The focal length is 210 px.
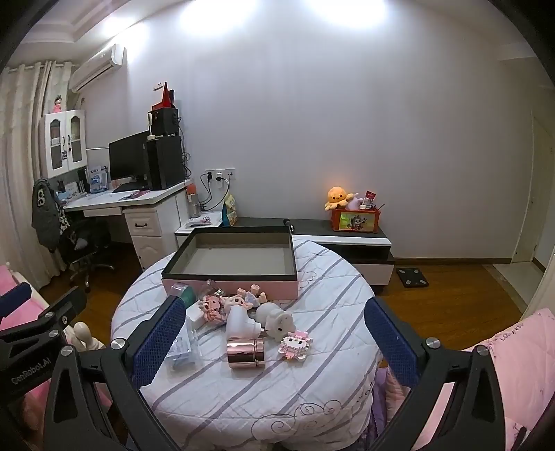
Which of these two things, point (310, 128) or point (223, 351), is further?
point (310, 128)

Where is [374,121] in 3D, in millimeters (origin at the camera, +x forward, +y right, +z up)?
(1264, 732, 841)

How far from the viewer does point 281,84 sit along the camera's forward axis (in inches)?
48.65

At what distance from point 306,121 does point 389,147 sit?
2.124 feet

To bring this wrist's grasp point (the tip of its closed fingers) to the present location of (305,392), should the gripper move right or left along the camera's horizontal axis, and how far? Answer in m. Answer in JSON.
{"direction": "right", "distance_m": 0.043}

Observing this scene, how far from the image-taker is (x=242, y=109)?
4.406 feet

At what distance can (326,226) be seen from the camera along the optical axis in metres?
1.501

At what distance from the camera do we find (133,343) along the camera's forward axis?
0.063 metres

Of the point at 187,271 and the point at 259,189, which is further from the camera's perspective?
the point at 259,189

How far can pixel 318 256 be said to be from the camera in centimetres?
55.6

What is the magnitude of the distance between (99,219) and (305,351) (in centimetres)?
221.7

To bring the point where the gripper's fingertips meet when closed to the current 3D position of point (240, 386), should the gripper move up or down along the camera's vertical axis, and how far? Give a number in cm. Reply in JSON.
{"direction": "down", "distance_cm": 17.0}

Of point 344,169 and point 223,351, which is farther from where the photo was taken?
point 344,169

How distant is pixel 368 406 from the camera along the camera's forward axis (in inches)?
8.90

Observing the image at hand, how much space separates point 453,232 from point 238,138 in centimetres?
208.4

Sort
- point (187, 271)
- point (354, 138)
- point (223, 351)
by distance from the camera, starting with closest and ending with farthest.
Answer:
point (223, 351) → point (187, 271) → point (354, 138)

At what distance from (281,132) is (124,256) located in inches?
77.30

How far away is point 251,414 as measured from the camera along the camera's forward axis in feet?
0.666

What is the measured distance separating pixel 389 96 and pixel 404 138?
1.136ft

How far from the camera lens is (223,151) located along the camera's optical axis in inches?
58.83

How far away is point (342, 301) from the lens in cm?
39.9

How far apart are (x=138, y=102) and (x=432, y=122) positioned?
249.5 cm

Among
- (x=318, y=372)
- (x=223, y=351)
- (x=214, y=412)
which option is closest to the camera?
(x=214, y=412)

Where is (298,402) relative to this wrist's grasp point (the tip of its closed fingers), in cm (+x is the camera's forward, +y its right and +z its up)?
(9.0, 3.1, -18.1)

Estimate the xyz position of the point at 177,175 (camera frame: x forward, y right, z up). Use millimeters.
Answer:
(1440, -721, 470)

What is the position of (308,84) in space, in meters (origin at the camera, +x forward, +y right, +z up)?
(1.216, 0.247, 1.080)

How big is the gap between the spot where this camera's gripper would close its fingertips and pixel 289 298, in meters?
0.298
